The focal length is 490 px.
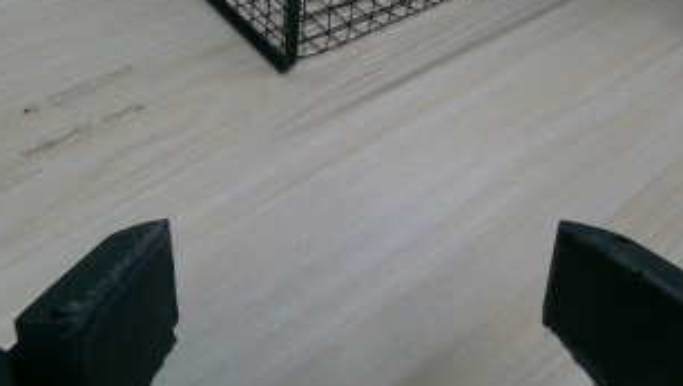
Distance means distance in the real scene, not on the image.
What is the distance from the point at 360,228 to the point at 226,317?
0.060m

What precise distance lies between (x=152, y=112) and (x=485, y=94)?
0.153 m

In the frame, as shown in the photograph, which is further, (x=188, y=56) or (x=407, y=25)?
(x=407, y=25)

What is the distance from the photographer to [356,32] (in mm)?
255

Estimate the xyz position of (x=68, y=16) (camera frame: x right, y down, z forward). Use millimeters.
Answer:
(-141, -91, 246)

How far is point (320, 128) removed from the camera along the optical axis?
0.703ft

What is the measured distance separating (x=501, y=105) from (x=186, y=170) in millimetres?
145

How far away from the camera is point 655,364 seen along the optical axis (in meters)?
0.075

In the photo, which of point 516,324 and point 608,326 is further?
point 516,324

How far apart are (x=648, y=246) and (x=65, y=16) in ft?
0.948

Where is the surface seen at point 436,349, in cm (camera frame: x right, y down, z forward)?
(3.1, 5.2, 16.0)

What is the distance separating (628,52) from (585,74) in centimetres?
3.4

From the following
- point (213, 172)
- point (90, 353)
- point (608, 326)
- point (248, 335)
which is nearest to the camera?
point (90, 353)

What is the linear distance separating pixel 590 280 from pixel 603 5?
255mm

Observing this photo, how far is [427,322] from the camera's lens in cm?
16.5

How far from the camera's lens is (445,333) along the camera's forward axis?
0.164 m

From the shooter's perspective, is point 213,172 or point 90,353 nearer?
point 90,353

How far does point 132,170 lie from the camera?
0.633ft

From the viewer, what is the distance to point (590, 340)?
9.0 centimetres

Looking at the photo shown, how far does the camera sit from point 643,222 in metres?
0.198

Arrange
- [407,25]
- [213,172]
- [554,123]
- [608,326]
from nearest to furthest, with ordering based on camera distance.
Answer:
[608,326] < [213,172] < [554,123] < [407,25]

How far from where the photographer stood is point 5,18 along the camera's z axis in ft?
0.794

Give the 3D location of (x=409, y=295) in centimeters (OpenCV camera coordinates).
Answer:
(2.4, 3.6, 17.1)
